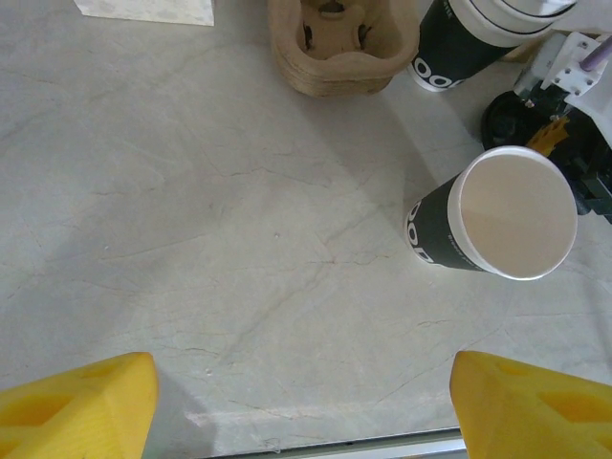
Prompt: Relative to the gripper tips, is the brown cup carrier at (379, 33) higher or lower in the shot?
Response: In the shot, the brown cup carrier at (379, 33) appears higher than the gripper tips.

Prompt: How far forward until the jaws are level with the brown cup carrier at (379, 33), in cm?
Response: About 27 cm along the axis.

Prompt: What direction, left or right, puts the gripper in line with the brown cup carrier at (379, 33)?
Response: It's right for the brown cup carrier at (379, 33).

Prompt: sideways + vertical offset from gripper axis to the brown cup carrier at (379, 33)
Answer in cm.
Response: It's 6 cm to the right and 8 cm up.

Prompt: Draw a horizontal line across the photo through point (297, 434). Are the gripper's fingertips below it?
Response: No.

